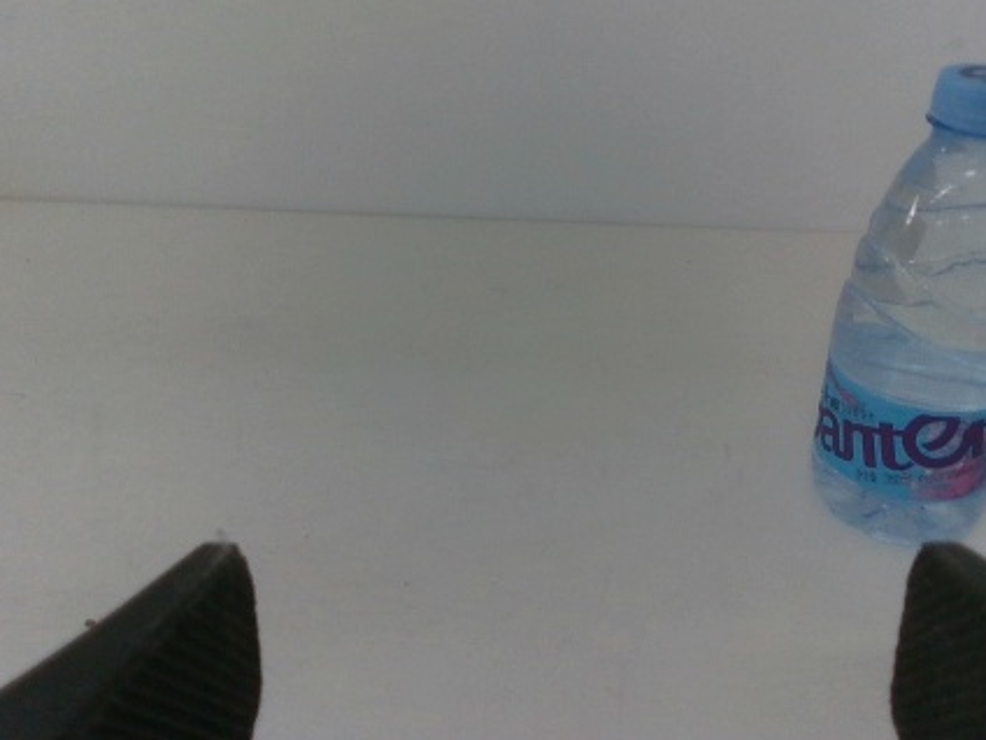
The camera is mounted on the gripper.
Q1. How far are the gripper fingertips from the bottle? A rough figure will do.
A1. Approximately 10 inches.

